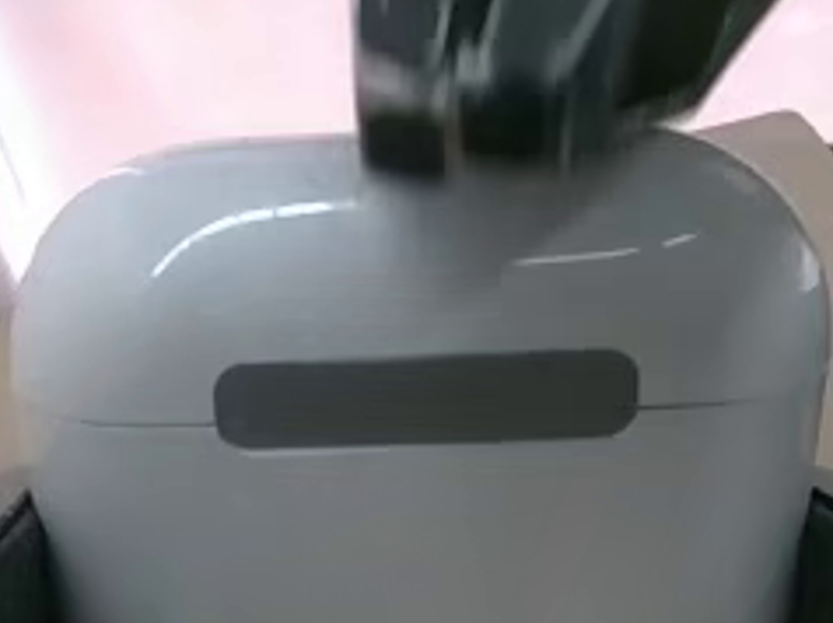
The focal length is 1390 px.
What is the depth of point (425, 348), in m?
0.083
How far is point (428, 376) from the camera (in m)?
0.084
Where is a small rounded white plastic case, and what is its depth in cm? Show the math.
Location: (418, 453)
Endpoints: (27, 454), (817, 446)
Size in the image = sqrt((817 - 27)**2 + (454 - 446)**2) = 790 px
Real size ~ 5.0 cm
Distance = focal length * real size / size in the image = 1390 * 5.0 / 790 = 8.8 cm
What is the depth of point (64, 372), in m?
0.086
